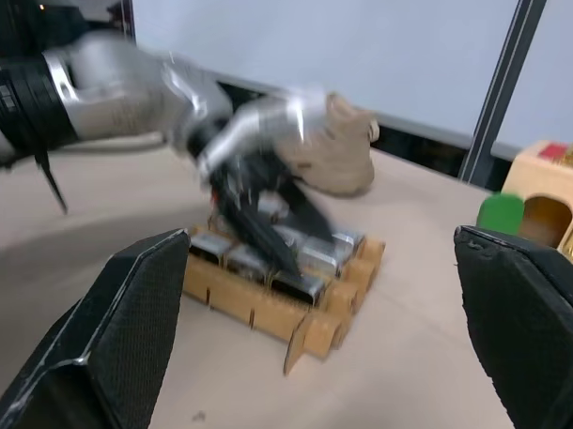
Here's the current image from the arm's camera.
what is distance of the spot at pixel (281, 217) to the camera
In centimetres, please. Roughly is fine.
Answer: I'd estimate 37 cm.
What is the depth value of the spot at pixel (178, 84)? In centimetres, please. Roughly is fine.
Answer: The camera is 29 cm from the spot at pixel (178, 84).
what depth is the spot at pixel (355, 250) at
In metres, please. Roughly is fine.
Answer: Around 0.37 m.
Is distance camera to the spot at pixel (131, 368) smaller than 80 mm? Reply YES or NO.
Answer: YES
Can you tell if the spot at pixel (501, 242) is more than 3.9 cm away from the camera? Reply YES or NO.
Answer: YES
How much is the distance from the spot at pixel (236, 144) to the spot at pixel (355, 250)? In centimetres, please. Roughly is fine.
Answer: About 16 cm.
